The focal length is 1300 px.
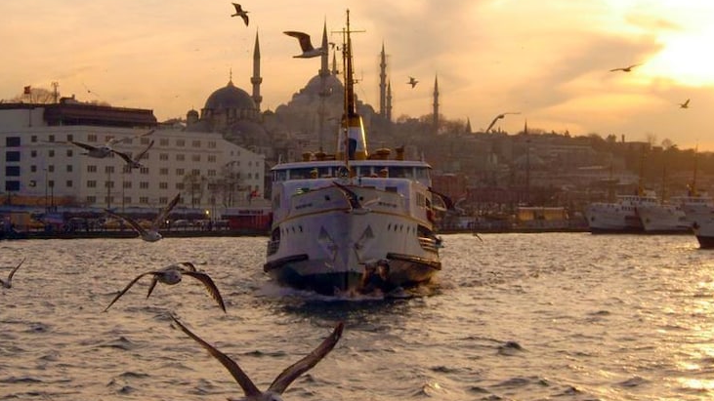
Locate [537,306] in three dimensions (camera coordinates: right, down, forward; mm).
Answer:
(5322, 3135, 38243)

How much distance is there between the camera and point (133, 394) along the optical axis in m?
21.4

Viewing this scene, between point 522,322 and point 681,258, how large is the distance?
45.8 m

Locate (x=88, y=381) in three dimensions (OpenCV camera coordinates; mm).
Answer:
(-4683, 3167, 22710)

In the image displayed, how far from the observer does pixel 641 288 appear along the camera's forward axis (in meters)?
47.5

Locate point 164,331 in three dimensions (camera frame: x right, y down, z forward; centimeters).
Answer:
(-446, 303, 3015)

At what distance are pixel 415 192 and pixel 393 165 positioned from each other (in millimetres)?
1618

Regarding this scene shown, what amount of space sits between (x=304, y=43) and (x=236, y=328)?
7695 millimetres

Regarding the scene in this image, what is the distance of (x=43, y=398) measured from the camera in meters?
21.1

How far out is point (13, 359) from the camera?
25.6 metres

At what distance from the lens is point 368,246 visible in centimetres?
3691

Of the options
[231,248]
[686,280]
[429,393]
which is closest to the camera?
[429,393]

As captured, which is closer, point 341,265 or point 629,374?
point 629,374

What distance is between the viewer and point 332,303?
36.3 meters

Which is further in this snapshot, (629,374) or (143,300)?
(143,300)

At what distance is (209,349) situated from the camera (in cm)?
1195

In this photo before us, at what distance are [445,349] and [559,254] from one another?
166ft

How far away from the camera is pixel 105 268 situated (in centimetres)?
5598

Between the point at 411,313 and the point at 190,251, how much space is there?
42435mm

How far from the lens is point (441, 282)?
46908 millimetres

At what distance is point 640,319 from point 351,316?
309 inches

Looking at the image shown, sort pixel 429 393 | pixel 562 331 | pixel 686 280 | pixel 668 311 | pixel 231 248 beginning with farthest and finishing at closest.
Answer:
pixel 231 248 > pixel 686 280 > pixel 668 311 > pixel 562 331 > pixel 429 393

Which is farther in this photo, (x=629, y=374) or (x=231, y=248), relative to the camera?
(x=231, y=248)
